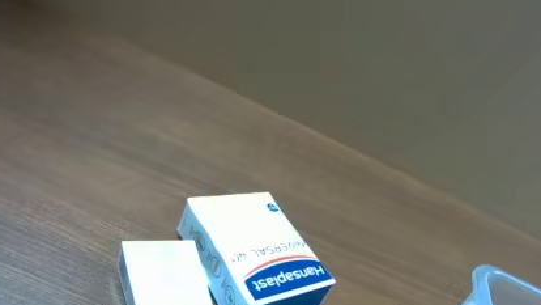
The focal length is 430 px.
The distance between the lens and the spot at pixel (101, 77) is 0.547m.
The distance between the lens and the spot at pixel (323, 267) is 0.317m.
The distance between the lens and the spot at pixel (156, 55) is 0.666m.
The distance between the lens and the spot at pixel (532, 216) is 0.580m.
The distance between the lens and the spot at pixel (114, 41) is 0.653m.
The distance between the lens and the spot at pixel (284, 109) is 0.639m.
